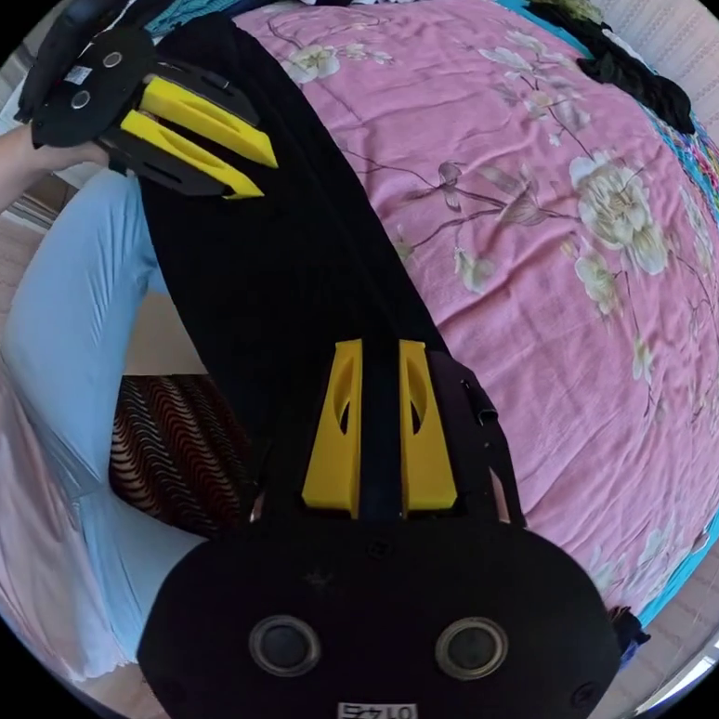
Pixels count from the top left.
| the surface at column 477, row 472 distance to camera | 62 millimeters. |
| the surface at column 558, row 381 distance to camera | 158 millimeters. |
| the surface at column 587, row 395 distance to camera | 155 millimeters. |
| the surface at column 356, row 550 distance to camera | 46 millimeters. |
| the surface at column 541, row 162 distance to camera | 166 millimeters. |
